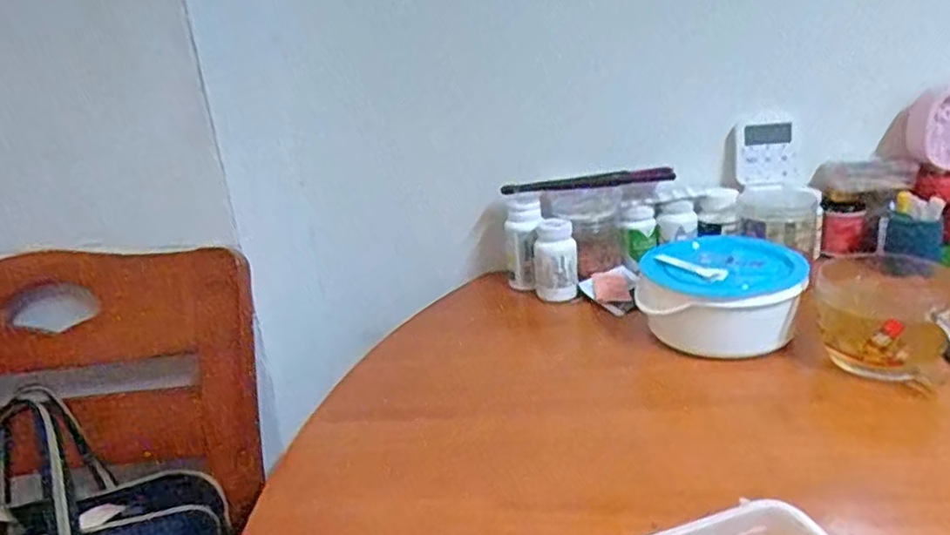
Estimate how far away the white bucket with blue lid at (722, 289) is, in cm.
67.4
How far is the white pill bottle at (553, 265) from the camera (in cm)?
79.9
